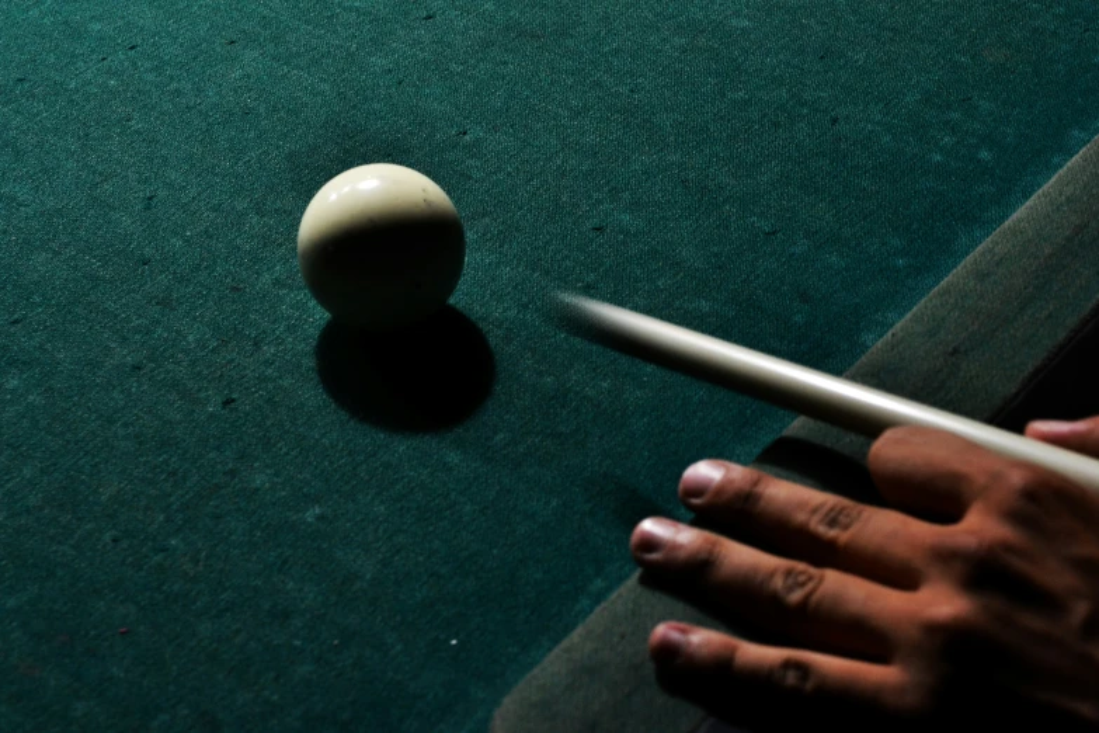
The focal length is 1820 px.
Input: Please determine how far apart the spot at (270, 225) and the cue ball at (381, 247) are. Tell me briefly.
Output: It's about 12.1 centimeters.
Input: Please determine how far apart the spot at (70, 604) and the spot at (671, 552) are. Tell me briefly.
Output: It's about 20.6 centimeters.
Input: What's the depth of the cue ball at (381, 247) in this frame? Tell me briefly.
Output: I'd say 61.4 centimeters.
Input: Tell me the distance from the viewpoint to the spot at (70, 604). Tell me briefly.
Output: Maybe 56.2 centimeters.
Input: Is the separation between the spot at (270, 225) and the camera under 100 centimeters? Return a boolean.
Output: True
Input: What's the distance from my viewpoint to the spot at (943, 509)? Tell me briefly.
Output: Approximately 46.4 centimeters.
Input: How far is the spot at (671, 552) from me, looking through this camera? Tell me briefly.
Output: The camera is 46.2 centimeters from the spot at (671, 552).
